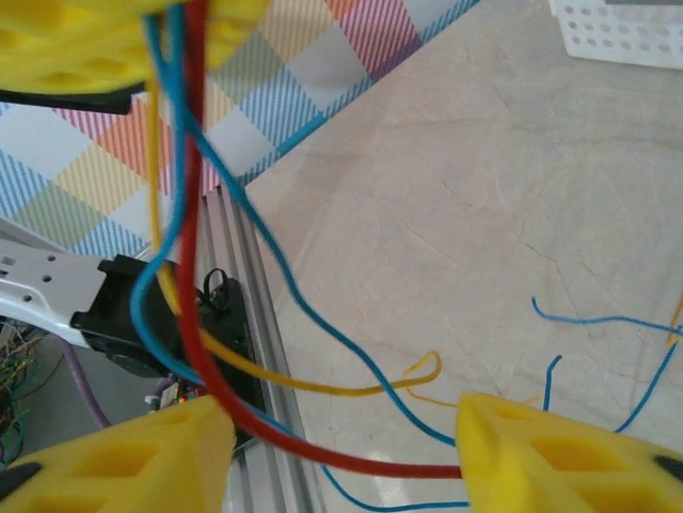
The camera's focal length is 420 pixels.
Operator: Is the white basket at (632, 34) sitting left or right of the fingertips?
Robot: right
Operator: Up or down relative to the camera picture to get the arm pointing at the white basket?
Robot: up
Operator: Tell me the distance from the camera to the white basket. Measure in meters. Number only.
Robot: 0.323
